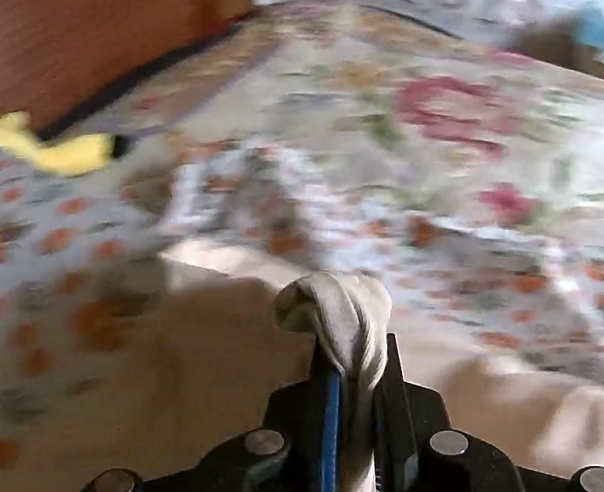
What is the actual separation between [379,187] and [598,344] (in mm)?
415

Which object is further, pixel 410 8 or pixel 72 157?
pixel 410 8

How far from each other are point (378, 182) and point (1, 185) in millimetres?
548

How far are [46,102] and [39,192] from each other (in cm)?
65.5

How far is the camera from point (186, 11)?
44.46 inches

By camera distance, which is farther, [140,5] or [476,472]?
[140,5]

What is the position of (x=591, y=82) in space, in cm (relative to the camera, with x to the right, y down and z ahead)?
(70.1, -39.8, 98.8)

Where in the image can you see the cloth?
[516, 437]

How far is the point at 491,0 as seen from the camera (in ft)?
5.168

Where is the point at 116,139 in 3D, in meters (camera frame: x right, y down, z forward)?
(-0.309, -0.170, 0.749)

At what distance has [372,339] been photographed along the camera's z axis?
0.330 feet

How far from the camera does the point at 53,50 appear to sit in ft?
2.776

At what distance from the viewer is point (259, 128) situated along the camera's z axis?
87.0cm

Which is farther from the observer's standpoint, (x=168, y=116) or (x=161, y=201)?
(x=168, y=116)

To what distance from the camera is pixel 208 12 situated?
119.9cm

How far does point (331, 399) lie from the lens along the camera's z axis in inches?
3.50

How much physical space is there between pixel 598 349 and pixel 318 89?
2.461 ft

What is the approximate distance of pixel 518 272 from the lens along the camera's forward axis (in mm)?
533
